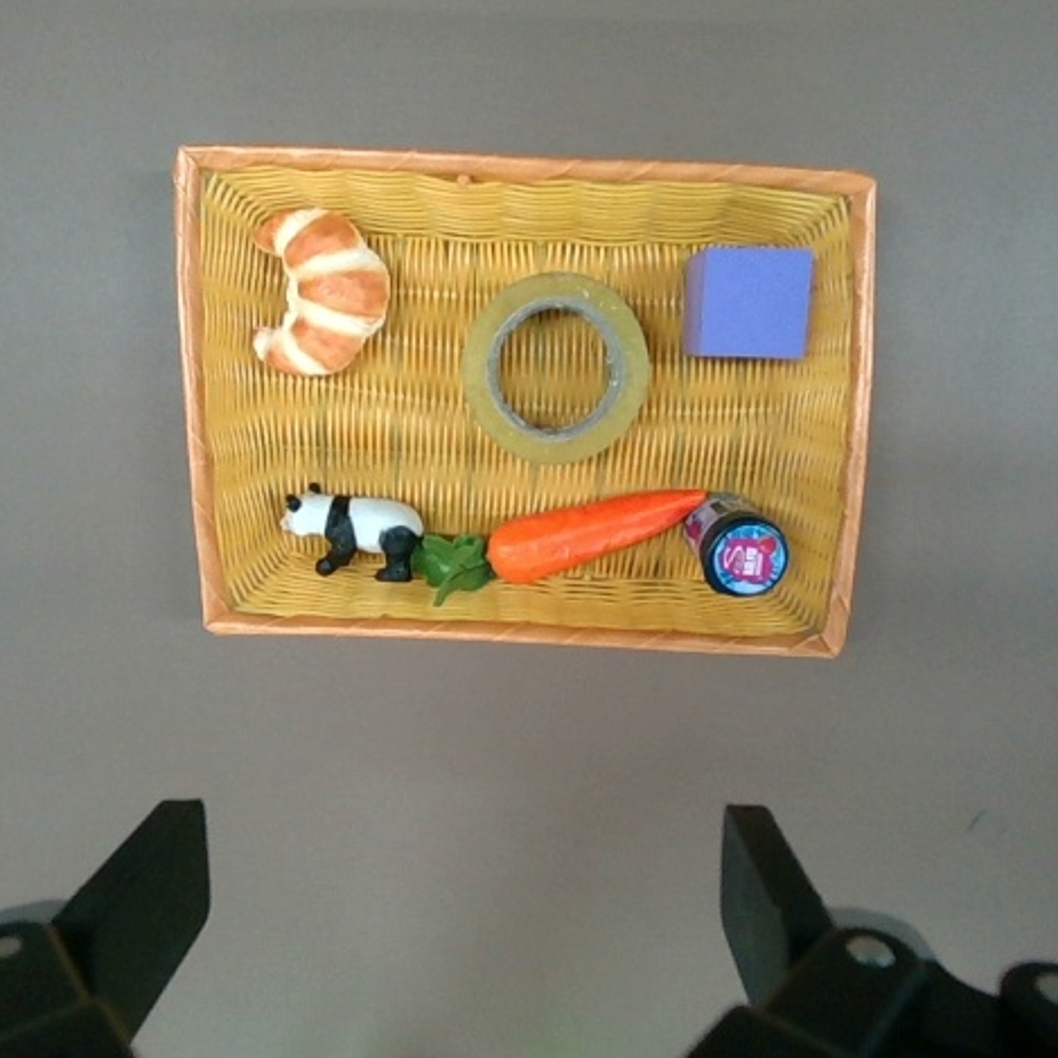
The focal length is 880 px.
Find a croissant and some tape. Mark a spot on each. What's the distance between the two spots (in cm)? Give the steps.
Croissant: pixel (339, 289), depth: about 50.9 cm
Tape: pixel (544, 292), depth: about 50.9 cm
Difference across the image: about 12.0 cm
Depth difference = 50.9 - 50.9 = 0.0 cm
Distance = sqrt(difference across the image^2 + depth difference^2) = sqrt(12.0^2 + 0.0^2) = 12.0 cm
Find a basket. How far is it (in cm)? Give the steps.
Position in the image: (463, 224)
Edges: (186, 387), (867, 413)
Apparent size = sqrt((867 - 186)^2 + (413 - 387)^2) = 681 px
Actual size: about 39.7 cm
Distance from the camera = focal length * actual size / apparent size = 880 * 39.7 / 681 = 51.3 cm
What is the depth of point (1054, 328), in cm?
56.1
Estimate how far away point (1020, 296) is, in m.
0.56
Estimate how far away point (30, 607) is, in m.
0.60
